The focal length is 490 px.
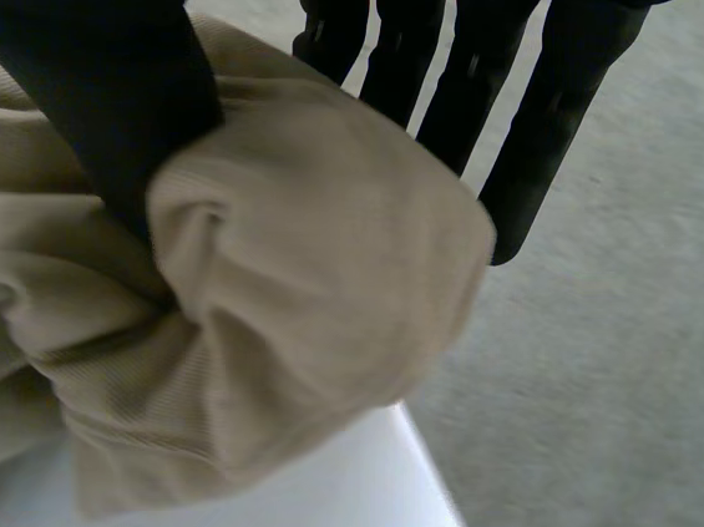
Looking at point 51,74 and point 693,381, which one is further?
point 693,381

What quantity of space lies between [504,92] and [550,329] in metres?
0.300

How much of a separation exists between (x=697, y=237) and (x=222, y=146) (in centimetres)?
71.2

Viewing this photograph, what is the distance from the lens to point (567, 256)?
59.4cm

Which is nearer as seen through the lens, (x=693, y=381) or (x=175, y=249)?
(x=175, y=249)

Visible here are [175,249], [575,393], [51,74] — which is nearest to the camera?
[51,74]

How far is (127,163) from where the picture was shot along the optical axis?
0.238ft

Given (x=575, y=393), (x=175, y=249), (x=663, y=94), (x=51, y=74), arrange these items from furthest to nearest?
(x=575, y=393) > (x=663, y=94) > (x=175, y=249) > (x=51, y=74)

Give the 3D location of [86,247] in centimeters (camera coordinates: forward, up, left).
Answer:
(8.8, 0.3, 4.9)

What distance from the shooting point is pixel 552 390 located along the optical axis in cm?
66.0

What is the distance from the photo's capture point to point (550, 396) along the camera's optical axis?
0.664 metres

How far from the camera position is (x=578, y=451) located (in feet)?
2.322

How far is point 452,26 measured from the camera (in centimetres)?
47.8

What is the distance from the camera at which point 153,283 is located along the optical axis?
0.309 feet

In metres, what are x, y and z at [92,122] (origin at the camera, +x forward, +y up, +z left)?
(0.066, 0.019, 0.036)

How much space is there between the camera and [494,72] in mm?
140

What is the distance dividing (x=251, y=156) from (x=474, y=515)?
0.762m

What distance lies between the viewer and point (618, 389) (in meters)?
0.684

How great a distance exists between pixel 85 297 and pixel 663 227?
678 mm

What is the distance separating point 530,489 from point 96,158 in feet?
2.542

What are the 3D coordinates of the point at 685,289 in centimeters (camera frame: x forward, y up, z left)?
(64.8, -3.4, -43.6)

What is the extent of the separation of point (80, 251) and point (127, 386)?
0.026 metres

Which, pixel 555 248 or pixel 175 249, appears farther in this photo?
pixel 555 248
